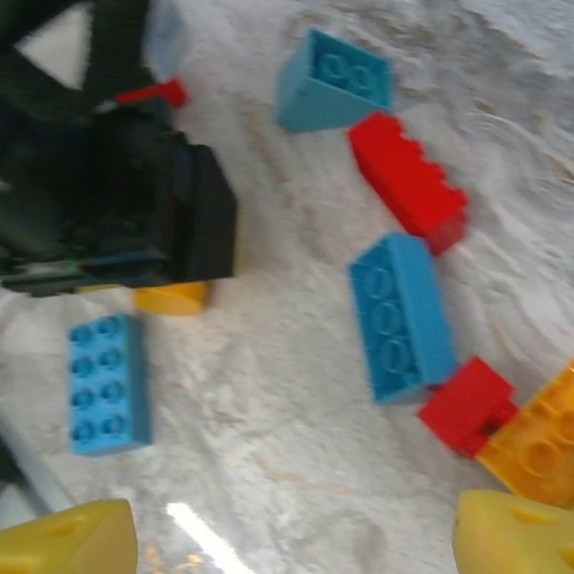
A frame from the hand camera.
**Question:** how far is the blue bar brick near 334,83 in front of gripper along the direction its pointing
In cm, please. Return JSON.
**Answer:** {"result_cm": 22.4}

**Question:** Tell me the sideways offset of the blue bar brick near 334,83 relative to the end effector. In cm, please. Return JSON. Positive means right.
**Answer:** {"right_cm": 2.3}

